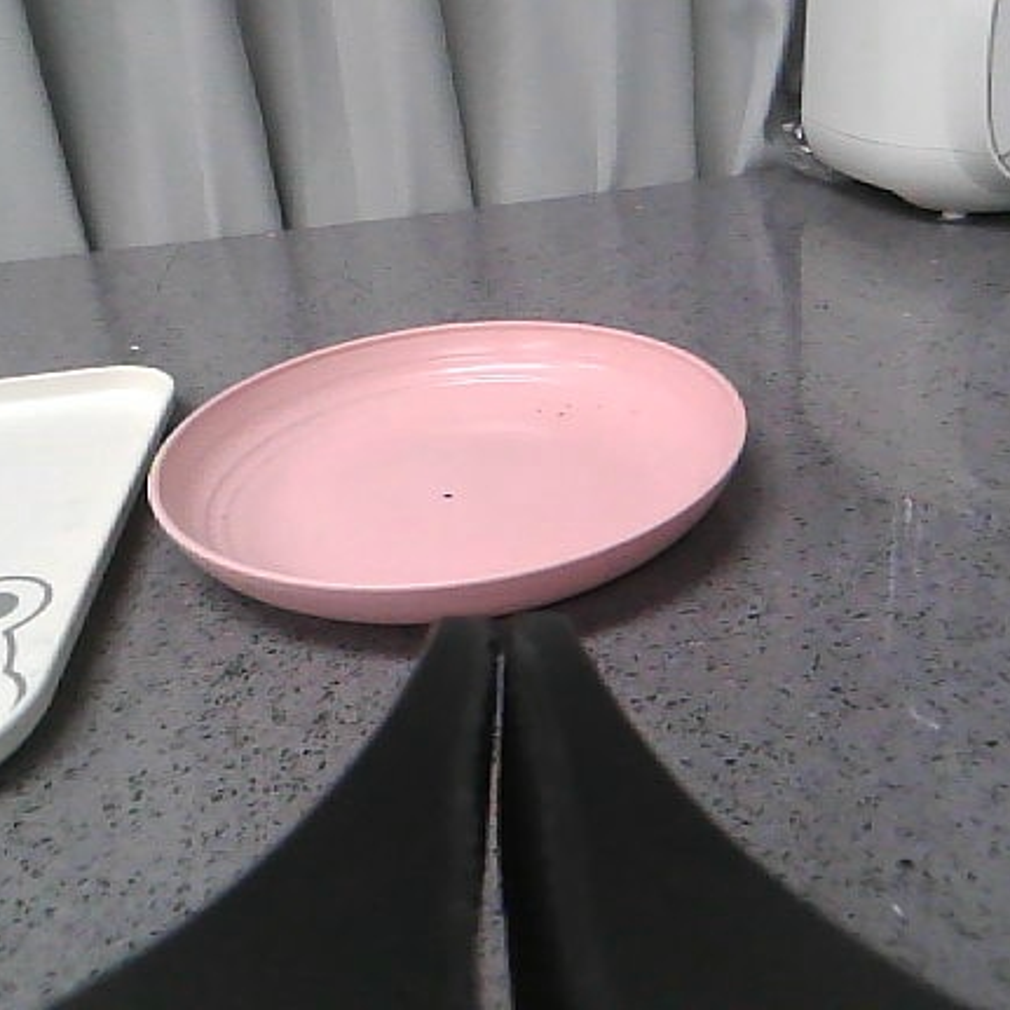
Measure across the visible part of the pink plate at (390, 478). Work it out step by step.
True size ≈ 18.7 cm
Edge pixels: (153, 504), (740, 441)
Apparent size = sqrt((740 - 153)^2 + (504 - 441)^2) = 590 px
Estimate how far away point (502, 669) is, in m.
0.103
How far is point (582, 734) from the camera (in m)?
0.091
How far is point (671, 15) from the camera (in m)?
0.757
